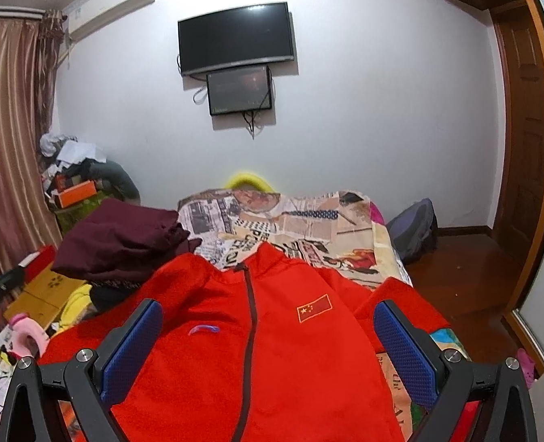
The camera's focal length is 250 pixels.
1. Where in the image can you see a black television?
(235, 37)
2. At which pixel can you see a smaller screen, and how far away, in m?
(239, 90), 1.348 meters
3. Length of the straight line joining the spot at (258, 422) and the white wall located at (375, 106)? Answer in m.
1.685 meters
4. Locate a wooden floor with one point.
(464, 272)
